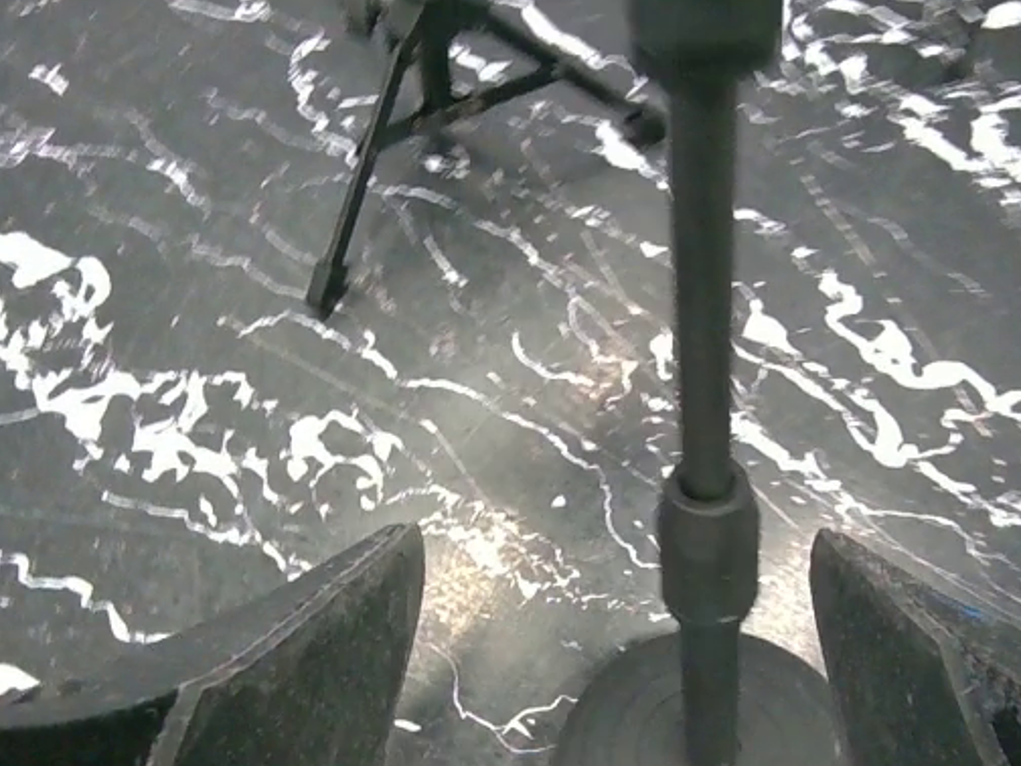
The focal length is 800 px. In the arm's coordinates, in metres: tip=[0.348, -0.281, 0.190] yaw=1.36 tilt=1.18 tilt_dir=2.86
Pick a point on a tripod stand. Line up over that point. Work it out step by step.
Tripod stand: pixel (426, 3)
Where the gripper would land: (543, 624)
Gap right in the image ≈ -0.056 m
Gap up in the image ≈ 0.204 m
Image right, in the arm's axes = (cos(yaw), sin(yaw)) = (cos(1.36), sin(1.36)) = (0.209, 0.978)
Image up, in the arm's axes = (-sin(yaw), cos(yaw)) = (-0.978, 0.209)
Move = gap right × image right + gap up × image up = -0.056 × (0.209, 0.978) + 0.204 × (-0.978, 0.209) = (-0.211, -0.012) m
Target = tip + move = (0.348, -0.281) + (-0.211, -0.012) = (0.137, -0.293) m
Length of the move = √((-0.211)² + (-0.012)²) = 0.211 m
Lined up already (within 0.02 m)? 0.211 ≥ 0.02, so no
